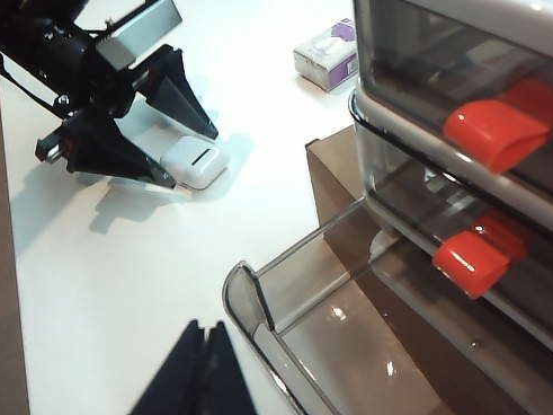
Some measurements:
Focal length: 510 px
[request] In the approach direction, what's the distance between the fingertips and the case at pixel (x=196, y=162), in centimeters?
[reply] around 29.5 cm
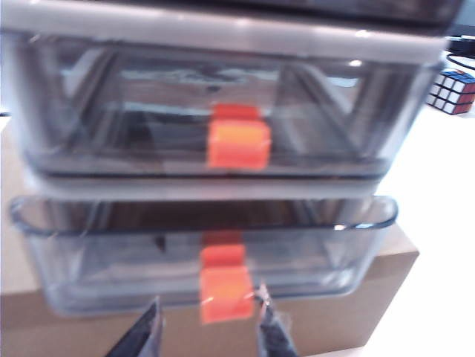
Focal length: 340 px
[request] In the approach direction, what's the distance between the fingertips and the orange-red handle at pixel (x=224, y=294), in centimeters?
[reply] around 1.5 cm
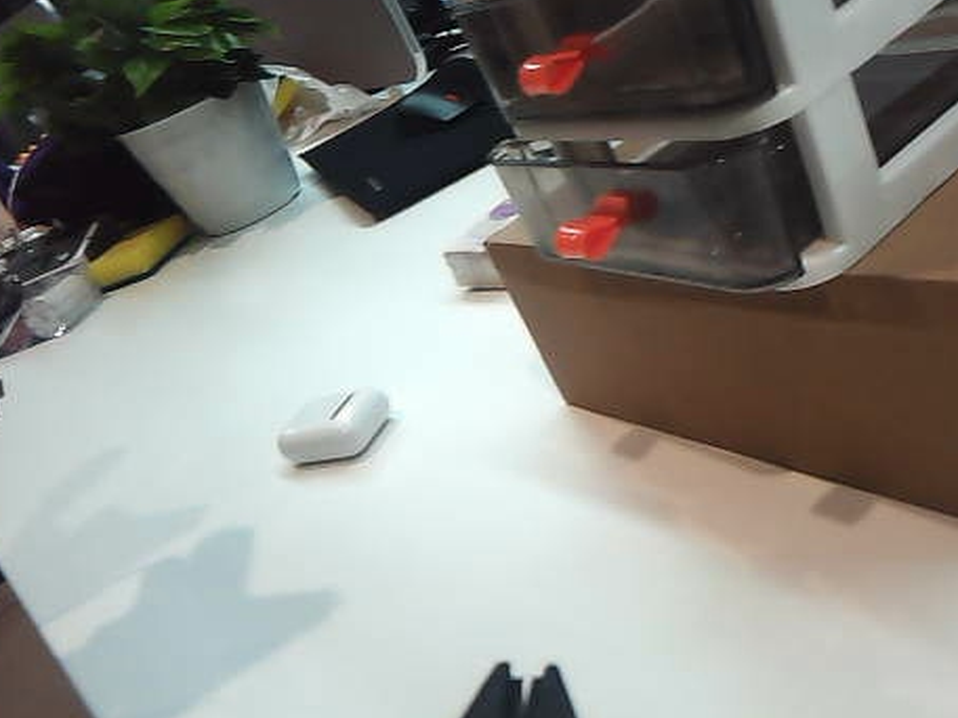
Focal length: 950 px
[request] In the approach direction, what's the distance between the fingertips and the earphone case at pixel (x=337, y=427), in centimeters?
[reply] around 32.8 cm
